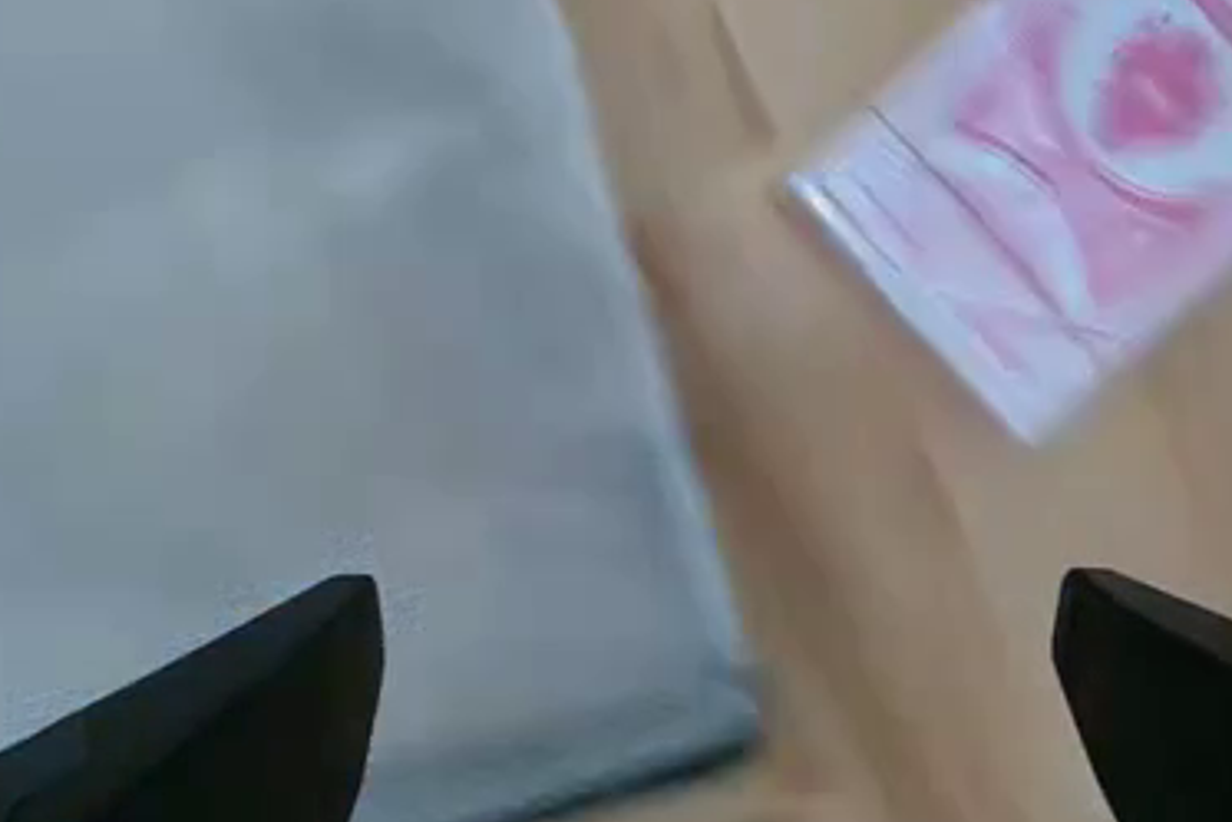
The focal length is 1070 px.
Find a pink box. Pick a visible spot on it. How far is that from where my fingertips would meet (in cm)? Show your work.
Where the fingertips would meet: at (734, 622), depth ≈ 10.9 cm
Pink box: at (1101, 140), depth ≈ 18.7 cm
Forward = object depth − fingertip depth = 18.7 − 10.9 = 7.8 cm
Right of the fingertips ≈ 7.2 cm
Down from the fingertips ≈ -7.1 cm
Distance = √(forward² + right² + down²) = √(7.8² + 7.2² + (-7.1)²) = 12.8 cm
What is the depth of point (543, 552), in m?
0.203
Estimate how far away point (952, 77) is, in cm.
18.5
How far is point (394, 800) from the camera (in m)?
0.200
